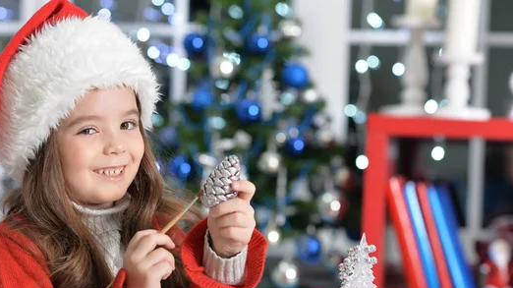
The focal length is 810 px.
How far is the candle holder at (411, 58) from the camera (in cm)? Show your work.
Edges: (415, 15), (401, 115)
Actual size ≈ 31.3 cm
Apparent size = √((415 − 401)² + (115 − 15)²) = 101 px
Depth = focal length × actual size / apparent size = 810 × 31.3 / 101 = 251.0 cm
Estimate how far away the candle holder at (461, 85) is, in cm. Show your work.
Edges: (463, 57), (463, 119)
Actual size ≈ 18.3 cm
Apparent size = 119 − 57 = 62 px
Depth = focal length × actual size / apparent size = 810 × 18.3 / 62 = 239.1 cm
